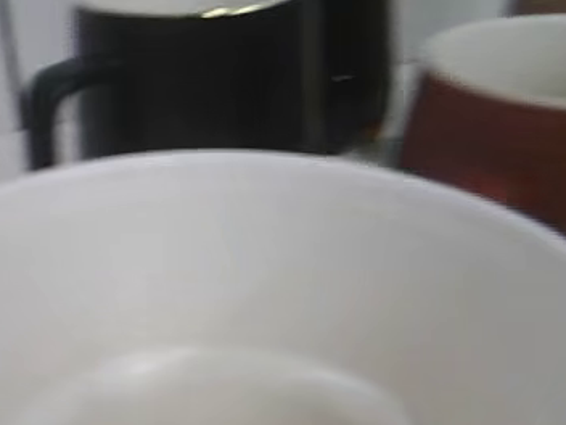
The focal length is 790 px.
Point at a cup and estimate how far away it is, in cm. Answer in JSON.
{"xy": [200, 57], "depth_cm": 23.7}
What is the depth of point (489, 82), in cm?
21.6
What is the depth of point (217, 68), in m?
0.240
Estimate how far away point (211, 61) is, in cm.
23.9
